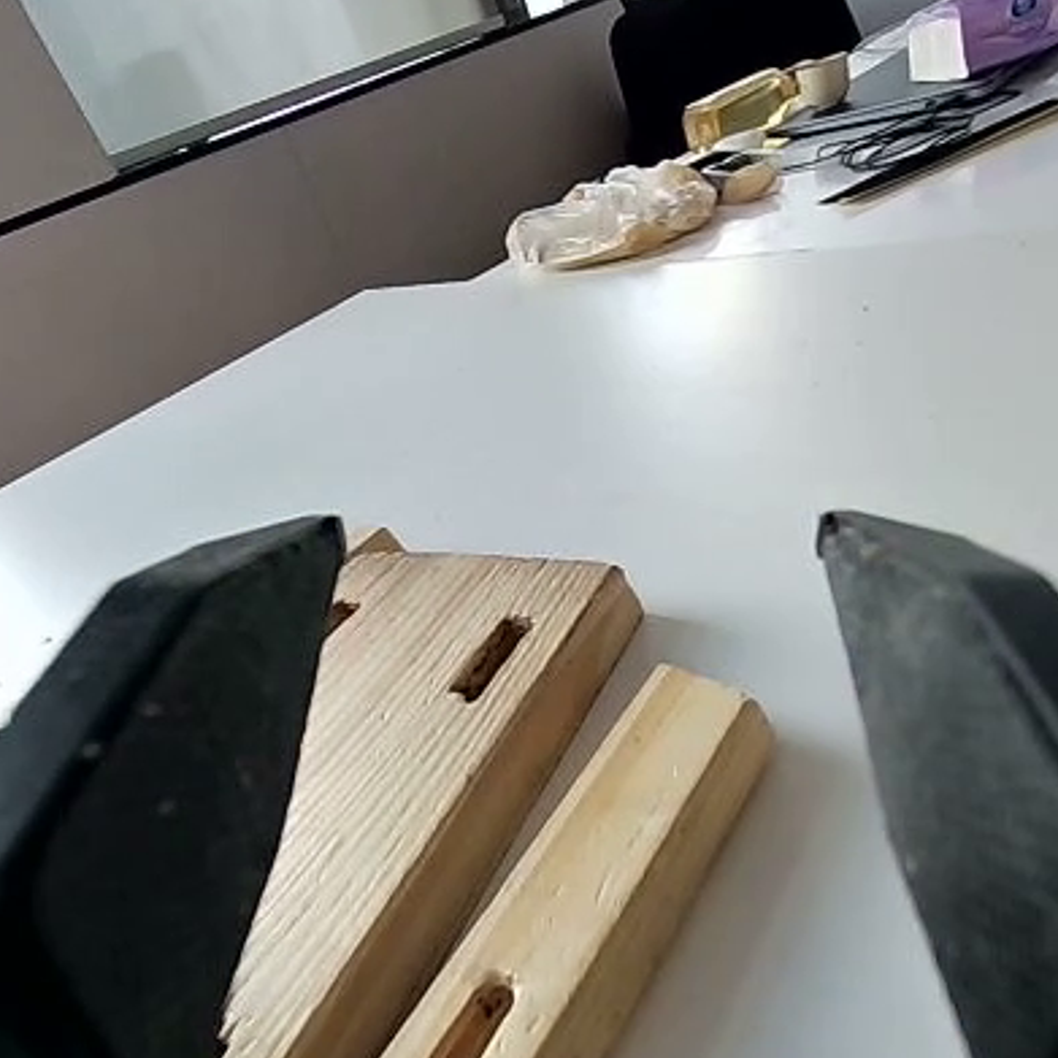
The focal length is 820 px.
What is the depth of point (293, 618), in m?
0.090
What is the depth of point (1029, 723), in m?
0.061
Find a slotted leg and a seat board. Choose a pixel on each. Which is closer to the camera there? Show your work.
Slotted leg: at (569, 899), depth ≈ 18.2 cm
Seat board: at (437, 713), depth ≈ 24.7 cm
Depths: 18.2 < 24.7
Closer: slotted leg
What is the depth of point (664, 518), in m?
0.344
